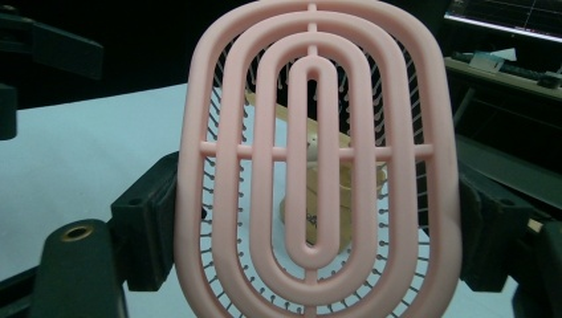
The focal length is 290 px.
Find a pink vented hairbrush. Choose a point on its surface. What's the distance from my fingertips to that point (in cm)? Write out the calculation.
Where the fingertips would meet: pixel (303, 175), depth ~ 11.2 cm
Pink vented hairbrush: pixel (351, 47), depth ~ 7.9 cm
Forward = object depth - fingertip depth = 7.9 - 11.2 = -3.3 cm
Right of the fingertips ~ 1.1 cm
Down from the fingertips ~ -3.7 cm
Distance = sqrt(forward**2 + right**2 + down**2) = sqrt((-3.3)**2 + 1.1**2 + (-3.7)**2) = 5.1 cm
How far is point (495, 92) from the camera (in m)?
0.927
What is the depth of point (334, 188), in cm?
7.0
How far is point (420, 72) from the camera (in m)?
0.075
